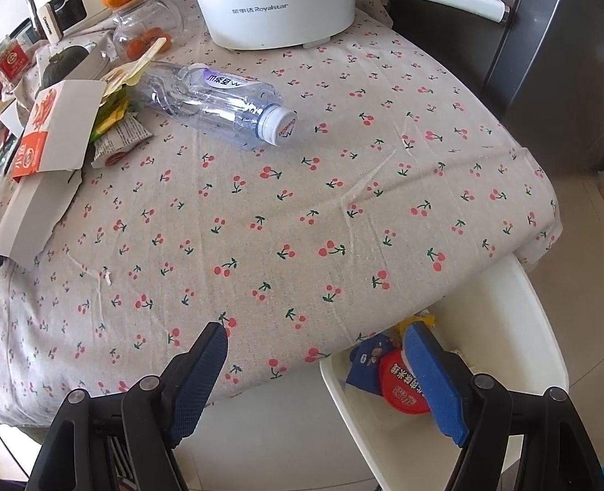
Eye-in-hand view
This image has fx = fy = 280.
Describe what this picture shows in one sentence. A black gripper with blue pads reaches toward a table covered with a cherry-print cloth, where an empty bottle lies near some clutter and a white appliance, with a white bin holding some rubbish below the table's edge.
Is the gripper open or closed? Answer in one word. Open
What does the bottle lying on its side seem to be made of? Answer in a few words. Clear plastic
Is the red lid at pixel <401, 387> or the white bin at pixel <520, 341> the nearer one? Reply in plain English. The white bin, by the look of it.
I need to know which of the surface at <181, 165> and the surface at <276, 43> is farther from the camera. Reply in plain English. The surface at <276, 43> is further.
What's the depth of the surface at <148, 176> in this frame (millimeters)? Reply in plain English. Somewhere near 244 mm.
